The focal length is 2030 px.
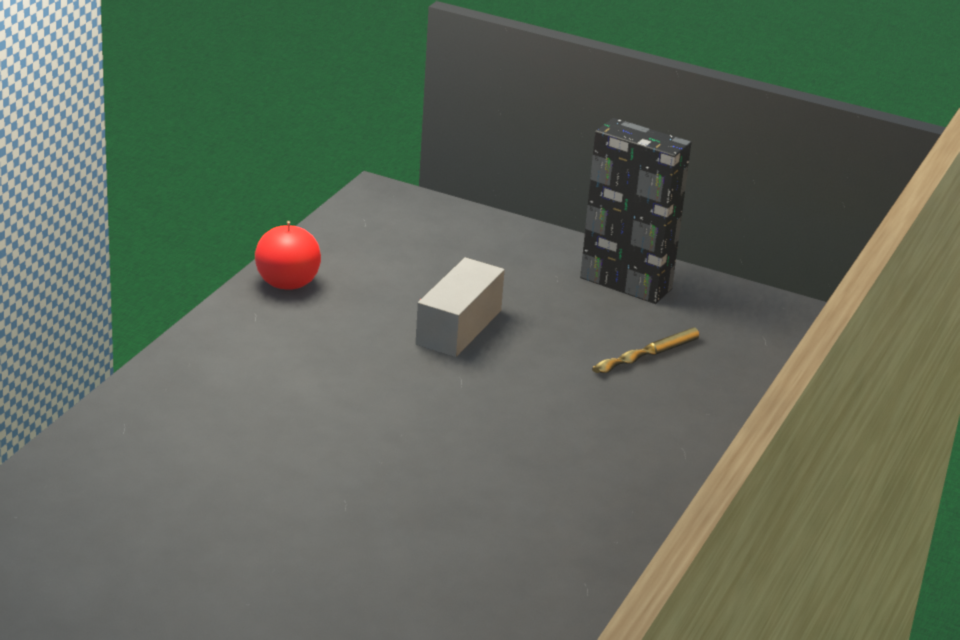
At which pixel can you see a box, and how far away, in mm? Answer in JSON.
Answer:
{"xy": [634, 209], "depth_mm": 1999}

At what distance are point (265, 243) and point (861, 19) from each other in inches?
135.79

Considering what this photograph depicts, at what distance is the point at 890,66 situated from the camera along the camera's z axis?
491.1 centimetres

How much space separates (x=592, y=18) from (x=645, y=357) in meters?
3.20

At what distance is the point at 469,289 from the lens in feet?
6.38

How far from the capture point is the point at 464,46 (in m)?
2.31

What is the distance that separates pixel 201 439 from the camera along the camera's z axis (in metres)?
1.78

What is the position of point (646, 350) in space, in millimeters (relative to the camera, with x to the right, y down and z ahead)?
(159, 29, 1940)

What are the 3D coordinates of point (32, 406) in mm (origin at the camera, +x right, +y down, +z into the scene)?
(-535, 103, 2423)

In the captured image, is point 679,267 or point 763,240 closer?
point 679,267

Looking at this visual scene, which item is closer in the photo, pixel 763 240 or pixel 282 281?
pixel 282 281

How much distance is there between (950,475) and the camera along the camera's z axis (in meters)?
3.44

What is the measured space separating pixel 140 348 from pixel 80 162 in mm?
1278

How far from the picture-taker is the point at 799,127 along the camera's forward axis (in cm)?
217.3

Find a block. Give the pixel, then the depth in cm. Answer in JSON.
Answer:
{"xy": [459, 307], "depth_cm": 191.3}

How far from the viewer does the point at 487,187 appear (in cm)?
238.5

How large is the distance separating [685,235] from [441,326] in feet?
1.56

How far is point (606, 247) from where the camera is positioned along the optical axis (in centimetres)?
203.6

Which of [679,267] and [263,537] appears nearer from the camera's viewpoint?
[263,537]
